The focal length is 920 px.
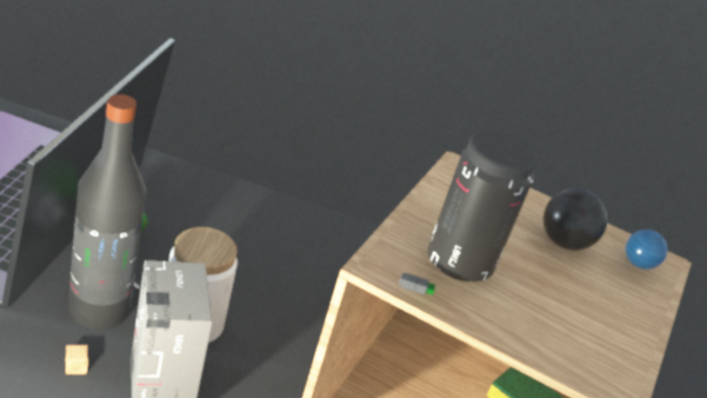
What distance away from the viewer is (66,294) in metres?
1.14

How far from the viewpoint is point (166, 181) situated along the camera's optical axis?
1.38 m

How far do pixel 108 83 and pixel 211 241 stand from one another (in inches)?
73.59

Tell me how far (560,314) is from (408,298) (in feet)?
0.51

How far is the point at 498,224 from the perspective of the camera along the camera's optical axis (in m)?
0.88

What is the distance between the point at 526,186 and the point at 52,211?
0.57 m

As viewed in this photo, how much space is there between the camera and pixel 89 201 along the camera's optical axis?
100.4cm

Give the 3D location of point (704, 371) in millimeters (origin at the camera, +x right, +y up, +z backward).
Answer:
(491, -241, -1321)

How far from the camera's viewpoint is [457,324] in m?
0.87

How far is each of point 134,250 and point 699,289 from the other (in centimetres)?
203.2

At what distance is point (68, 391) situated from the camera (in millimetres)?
1024

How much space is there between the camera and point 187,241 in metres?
1.08

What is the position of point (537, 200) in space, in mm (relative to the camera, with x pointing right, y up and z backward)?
(212, -2, -1077)

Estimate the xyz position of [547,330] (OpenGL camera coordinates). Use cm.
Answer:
(18.5, -12.5, -89.3)

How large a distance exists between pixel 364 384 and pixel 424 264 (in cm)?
26.4

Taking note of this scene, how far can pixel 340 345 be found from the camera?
101.0cm

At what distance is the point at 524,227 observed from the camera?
1025 mm
